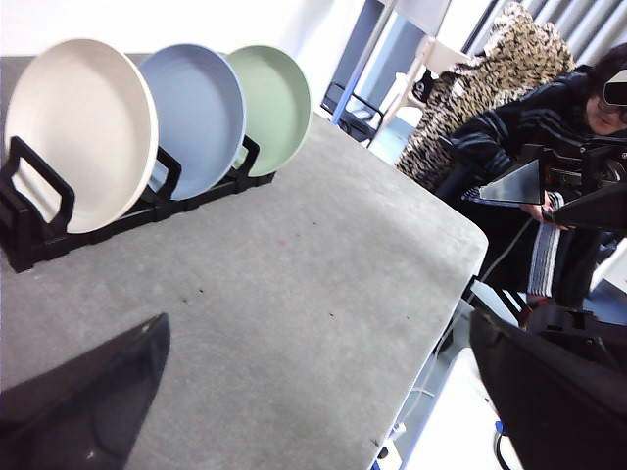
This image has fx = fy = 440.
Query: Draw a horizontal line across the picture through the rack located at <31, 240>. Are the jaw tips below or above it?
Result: below
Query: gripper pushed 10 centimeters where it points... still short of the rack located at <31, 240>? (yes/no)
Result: yes
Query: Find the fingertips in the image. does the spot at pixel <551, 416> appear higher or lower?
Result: lower
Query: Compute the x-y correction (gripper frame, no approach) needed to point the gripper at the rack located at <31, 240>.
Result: 28.0 centimeters left, then 8.4 centimeters down
